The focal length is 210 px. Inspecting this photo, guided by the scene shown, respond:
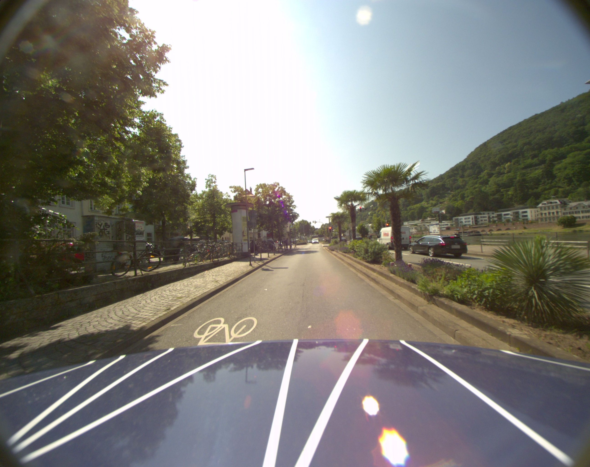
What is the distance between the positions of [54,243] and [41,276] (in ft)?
2.26

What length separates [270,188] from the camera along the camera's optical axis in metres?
25.8

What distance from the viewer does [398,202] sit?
7.39 m

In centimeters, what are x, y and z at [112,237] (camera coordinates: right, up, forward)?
(-731, -7, 825)

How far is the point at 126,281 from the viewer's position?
6258mm

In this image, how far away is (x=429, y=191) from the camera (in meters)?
6.81

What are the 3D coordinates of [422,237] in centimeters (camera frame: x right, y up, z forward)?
(1714, -17, 2821)

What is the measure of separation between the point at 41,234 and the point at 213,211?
18.1m

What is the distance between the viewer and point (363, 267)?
9.16 m

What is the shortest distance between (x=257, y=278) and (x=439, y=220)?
24.1m

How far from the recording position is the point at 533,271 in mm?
3083

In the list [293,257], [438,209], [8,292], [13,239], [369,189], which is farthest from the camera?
[438,209]

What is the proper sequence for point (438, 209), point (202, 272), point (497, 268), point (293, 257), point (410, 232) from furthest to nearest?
point (438, 209)
point (410, 232)
point (293, 257)
point (202, 272)
point (497, 268)

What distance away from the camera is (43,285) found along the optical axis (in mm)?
4242

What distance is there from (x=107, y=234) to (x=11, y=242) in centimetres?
444

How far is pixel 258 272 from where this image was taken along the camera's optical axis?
33.5 ft

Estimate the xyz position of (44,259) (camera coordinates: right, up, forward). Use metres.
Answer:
(-5.12, -0.48, 4.22)

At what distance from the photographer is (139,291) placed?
596 cm

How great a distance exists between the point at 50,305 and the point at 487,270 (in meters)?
7.86

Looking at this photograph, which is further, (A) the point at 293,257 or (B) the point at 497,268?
(A) the point at 293,257

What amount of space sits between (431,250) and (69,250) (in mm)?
17399

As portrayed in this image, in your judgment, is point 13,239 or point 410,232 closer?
point 13,239

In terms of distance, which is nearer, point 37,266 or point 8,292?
point 8,292
